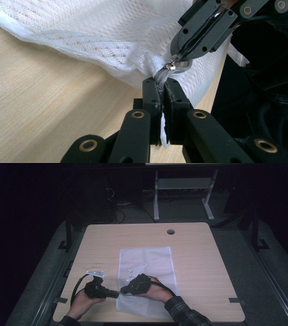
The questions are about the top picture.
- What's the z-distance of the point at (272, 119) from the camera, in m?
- 0.314 m.
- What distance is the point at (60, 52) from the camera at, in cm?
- 13.3 cm.
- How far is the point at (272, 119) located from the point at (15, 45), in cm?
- 42.8 cm.
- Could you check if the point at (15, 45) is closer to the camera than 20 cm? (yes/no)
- Yes.
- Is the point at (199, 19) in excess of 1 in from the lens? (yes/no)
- Yes.
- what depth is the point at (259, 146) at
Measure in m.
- 0.053 m.
